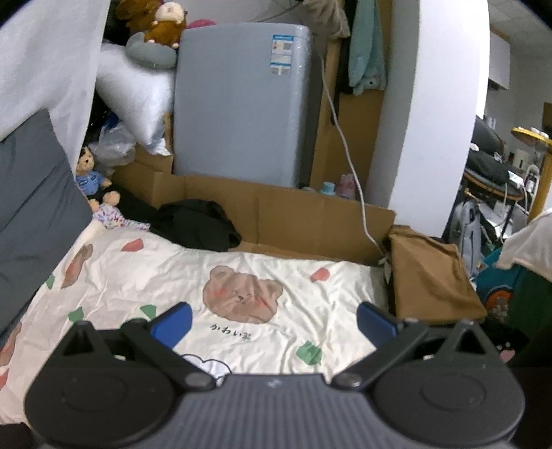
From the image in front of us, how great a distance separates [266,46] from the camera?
0.622 metres

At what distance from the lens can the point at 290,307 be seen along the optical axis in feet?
2.092

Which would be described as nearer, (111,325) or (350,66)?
(111,325)

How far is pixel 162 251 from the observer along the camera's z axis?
0.755 m

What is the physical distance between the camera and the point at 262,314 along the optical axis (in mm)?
611

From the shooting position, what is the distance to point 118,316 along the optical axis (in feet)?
1.731

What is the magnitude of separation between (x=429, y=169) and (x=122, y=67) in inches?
43.04

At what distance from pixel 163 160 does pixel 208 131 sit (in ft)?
0.656

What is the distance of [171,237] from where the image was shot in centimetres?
81.4

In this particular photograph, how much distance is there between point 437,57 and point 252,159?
0.702 meters

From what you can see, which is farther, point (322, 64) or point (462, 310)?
point (322, 64)

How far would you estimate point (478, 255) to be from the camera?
82.9 cm

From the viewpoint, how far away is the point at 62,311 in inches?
19.53

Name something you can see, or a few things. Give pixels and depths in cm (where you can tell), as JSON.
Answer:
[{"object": "crumpled black garment", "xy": [196, 228], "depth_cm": 80.9}, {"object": "grey appliance", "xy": [238, 103], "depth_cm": 73.8}, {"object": "cardboard wall", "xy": [293, 217], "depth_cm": 83.7}, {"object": "folded brown garment", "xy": [429, 276], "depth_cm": 58.7}, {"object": "dark pillow", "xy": [27, 193]}, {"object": "bear-print sheet", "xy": [242, 293], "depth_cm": 66.1}]

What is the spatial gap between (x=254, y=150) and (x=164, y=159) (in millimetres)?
335

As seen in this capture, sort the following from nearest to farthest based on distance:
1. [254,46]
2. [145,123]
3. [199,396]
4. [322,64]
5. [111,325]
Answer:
[199,396]
[111,325]
[254,46]
[145,123]
[322,64]

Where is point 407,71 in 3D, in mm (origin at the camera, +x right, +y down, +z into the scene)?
(411, -523, 569)

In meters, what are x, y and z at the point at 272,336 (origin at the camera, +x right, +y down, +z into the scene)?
(-0.004, 0.218, 0.553)
